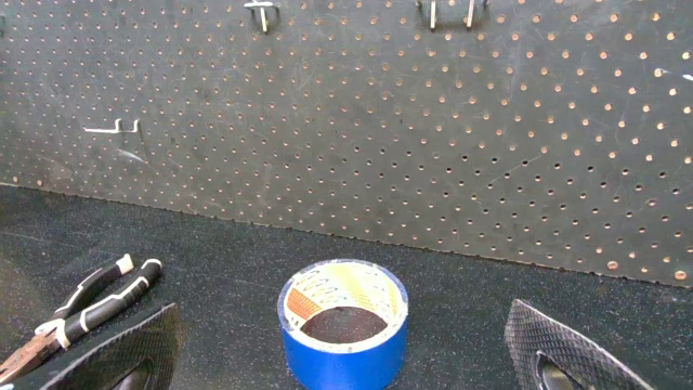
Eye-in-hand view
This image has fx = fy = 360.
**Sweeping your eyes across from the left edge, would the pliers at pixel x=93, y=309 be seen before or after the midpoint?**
before

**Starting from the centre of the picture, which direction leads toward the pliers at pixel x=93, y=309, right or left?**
left

